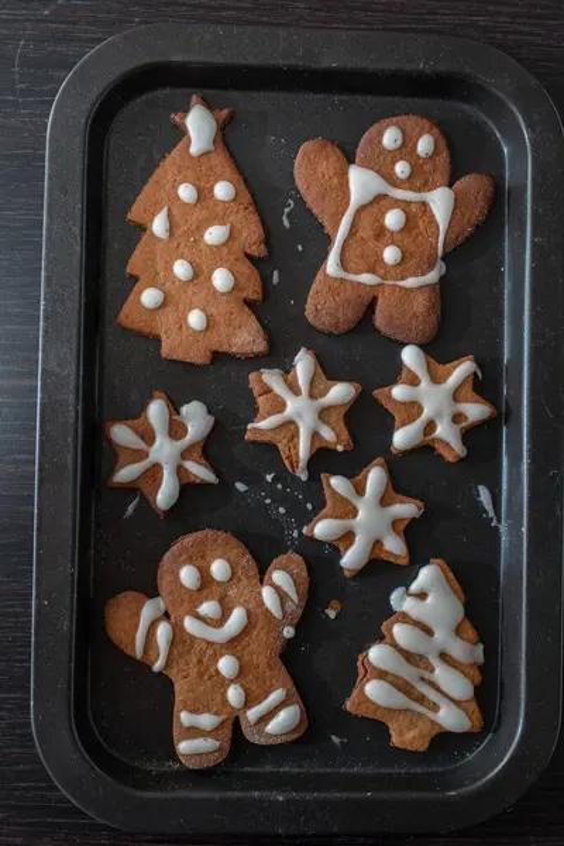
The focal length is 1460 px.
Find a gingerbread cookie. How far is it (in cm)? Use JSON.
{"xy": [196, 248], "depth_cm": 69.3}
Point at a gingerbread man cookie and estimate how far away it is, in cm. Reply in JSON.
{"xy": [219, 643], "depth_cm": 68.4}
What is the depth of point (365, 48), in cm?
68.3
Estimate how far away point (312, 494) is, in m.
0.69
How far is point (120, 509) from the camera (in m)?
0.69
